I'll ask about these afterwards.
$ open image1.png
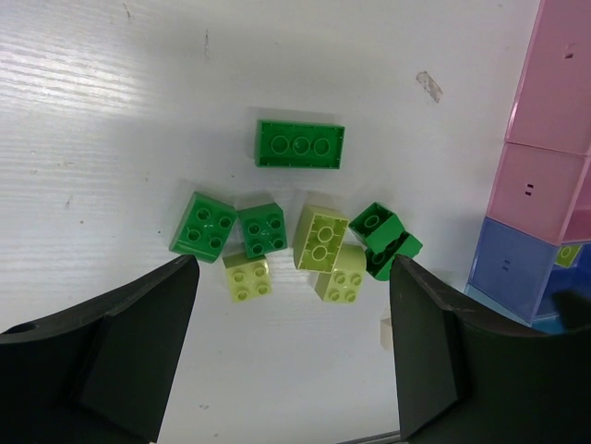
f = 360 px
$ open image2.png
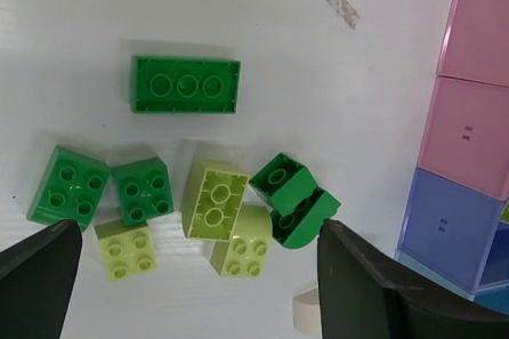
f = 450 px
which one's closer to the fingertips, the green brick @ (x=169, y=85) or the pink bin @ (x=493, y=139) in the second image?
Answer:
green brick
